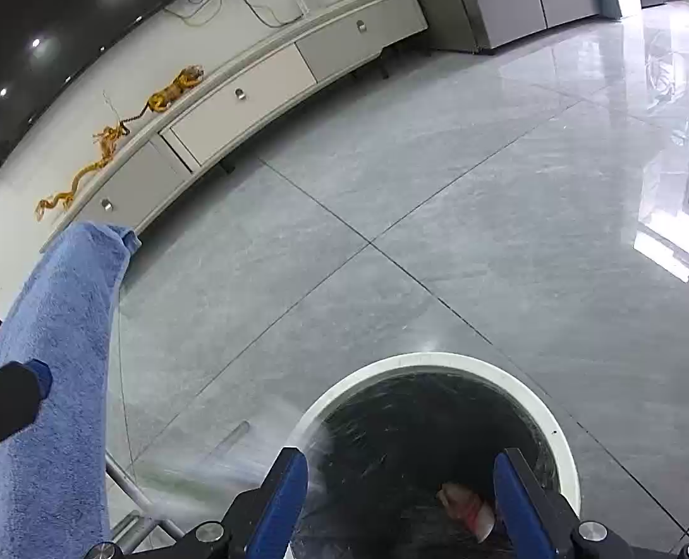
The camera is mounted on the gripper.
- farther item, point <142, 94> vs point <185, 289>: point <142, 94>
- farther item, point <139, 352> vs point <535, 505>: point <139, 352>
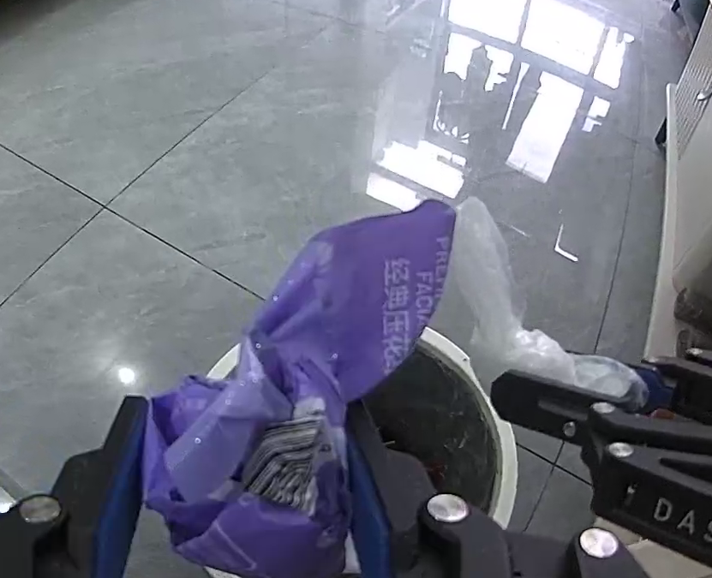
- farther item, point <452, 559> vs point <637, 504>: point <637, 504>
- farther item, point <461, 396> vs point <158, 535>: point <158, 535>
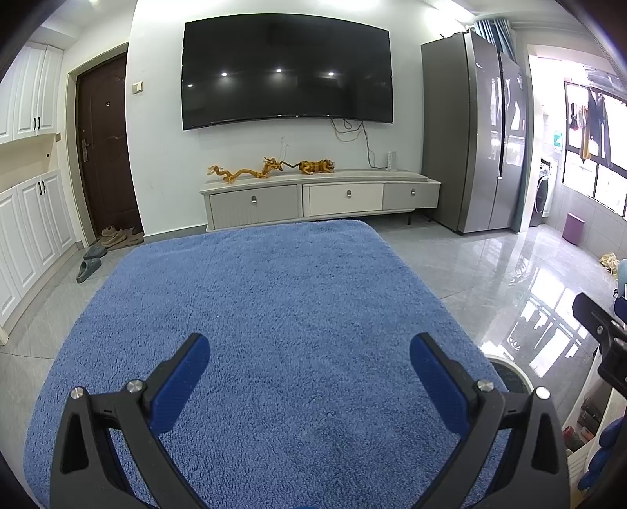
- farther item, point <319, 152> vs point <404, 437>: point <319, 152>
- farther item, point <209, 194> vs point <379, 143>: point <379, 143>
